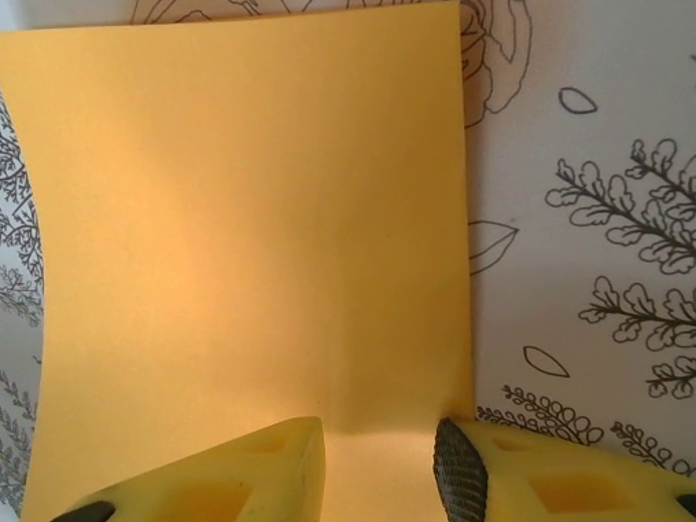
Estimate how far point <7, 172> lies from point <181, 260> in the physical scene. In cm, please. Around 6.0 centimetres
farther from camera: point <7, 172> than point <331, 500>? Yes or no? Yes
Along the viewing direction, how far away is point <643, 103>? In cm, please. Around 5.7 centimetres
